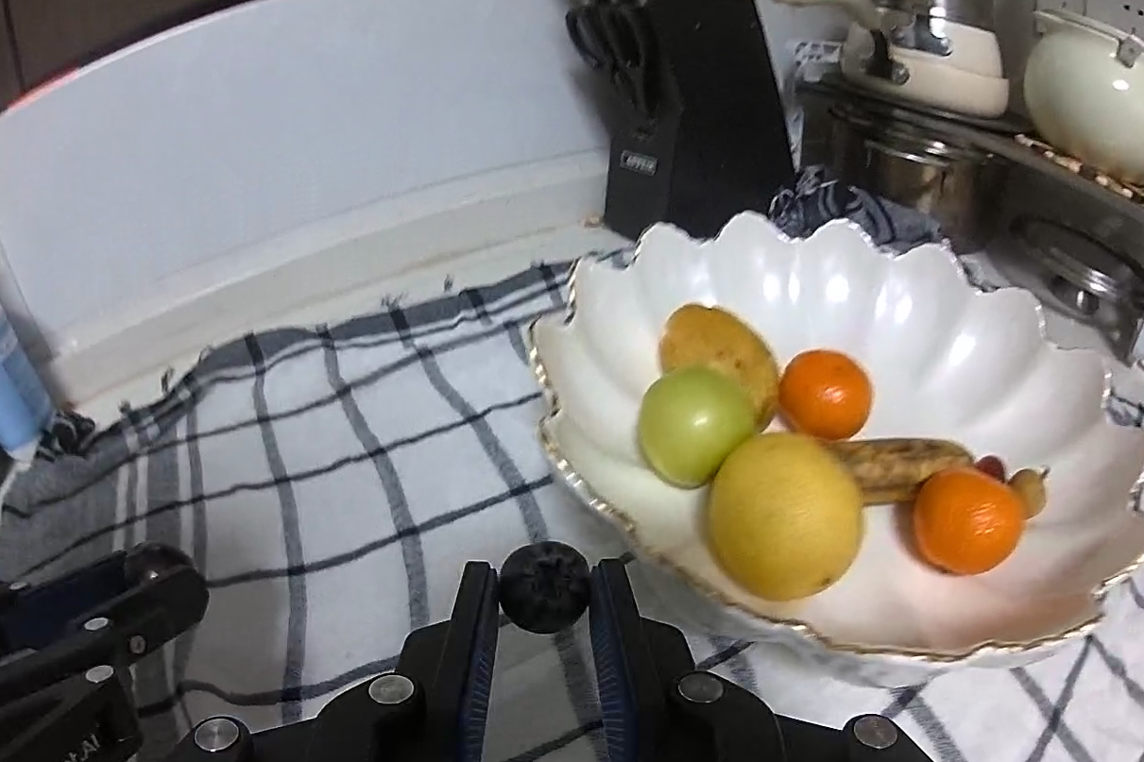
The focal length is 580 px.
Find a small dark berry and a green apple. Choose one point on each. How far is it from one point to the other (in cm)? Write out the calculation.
Small dark berry: pixel (545, 598), depth: about 12.3 cm
Green apple: pixel (694, 426), depth: about 22.0 cm
Gap across the image: about 6.9 cm
Depth gap = 22.0 - 12.3 = 9.7 cm
Total distance = sqrt(gap across the image^2 + depth gap^2) = sqrt(6.9^2 + 9.7^2) = 11.9 cm
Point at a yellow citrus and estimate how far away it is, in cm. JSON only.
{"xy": [784, 529], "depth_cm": 17.1}
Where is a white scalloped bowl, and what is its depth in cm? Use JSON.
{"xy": [959, 362], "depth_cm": 26.9}
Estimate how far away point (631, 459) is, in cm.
24.8
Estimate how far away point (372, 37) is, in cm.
35.2
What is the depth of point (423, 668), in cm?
8.5
